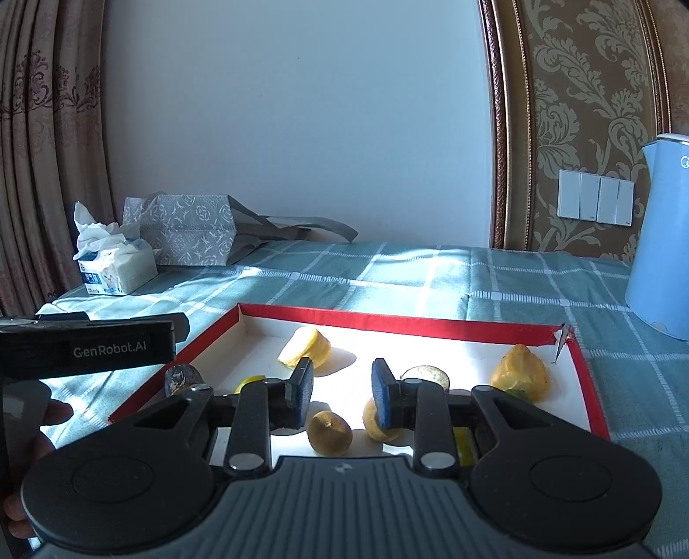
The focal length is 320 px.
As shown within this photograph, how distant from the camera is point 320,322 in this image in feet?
0.994

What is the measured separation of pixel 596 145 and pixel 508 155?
19.2cm

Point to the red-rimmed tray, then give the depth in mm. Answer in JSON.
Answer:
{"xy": [389, 318], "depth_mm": 282}

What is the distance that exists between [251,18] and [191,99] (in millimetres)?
290

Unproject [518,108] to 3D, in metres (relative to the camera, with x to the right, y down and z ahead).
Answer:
(0.306, -0.305, 0.460)

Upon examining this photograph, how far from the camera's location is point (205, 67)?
0.704 metres

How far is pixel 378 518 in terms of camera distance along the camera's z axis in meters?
0.042

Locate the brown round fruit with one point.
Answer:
(330, 432)

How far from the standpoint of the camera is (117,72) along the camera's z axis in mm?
796

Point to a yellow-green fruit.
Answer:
(247, 379)

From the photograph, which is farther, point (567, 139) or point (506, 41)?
point (567, 139)

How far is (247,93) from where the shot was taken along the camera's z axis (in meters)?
0.701

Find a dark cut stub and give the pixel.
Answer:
[433, 375]

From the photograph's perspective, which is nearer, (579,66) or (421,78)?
(579,66)

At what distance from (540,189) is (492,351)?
1.362 feet

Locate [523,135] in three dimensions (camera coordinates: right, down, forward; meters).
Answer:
(0.318, -0.258, 0.476)

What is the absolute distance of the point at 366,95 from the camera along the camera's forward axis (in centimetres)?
61.4

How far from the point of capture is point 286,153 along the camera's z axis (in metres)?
0.729

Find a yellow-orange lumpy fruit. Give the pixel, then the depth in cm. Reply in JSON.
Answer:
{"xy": [520, 372], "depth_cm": 20.2}

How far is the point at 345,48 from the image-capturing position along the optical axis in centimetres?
58.6

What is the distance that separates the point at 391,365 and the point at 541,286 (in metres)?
0.265

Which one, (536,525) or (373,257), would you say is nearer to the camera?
(536,525)
